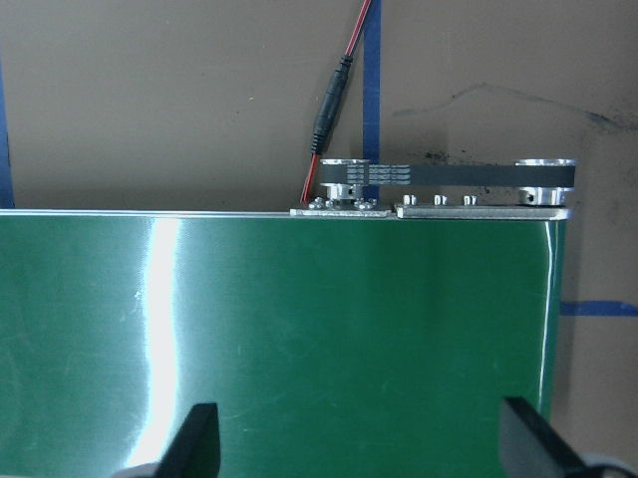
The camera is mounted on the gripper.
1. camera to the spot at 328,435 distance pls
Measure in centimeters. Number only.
23.7
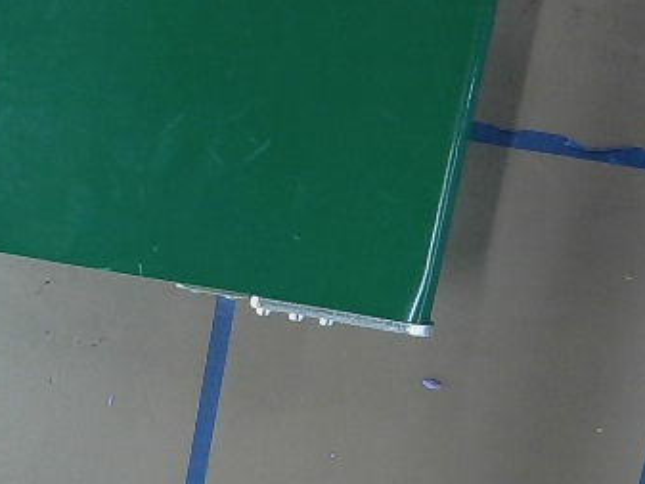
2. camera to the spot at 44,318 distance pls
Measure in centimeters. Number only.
44.8
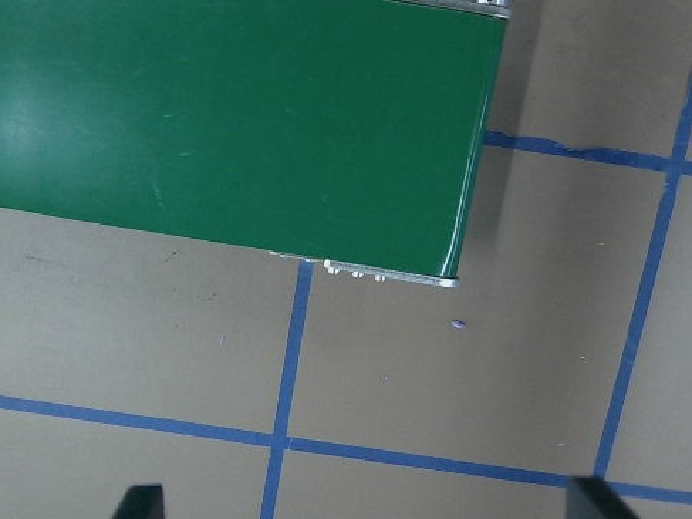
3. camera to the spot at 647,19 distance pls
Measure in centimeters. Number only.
43.7
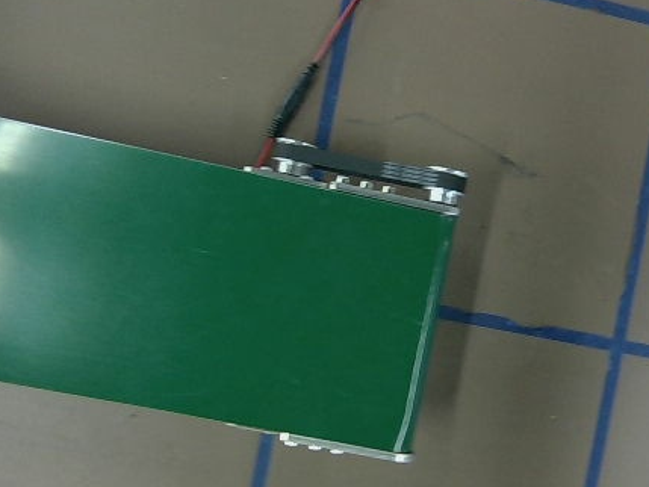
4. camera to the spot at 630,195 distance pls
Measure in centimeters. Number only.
49.4
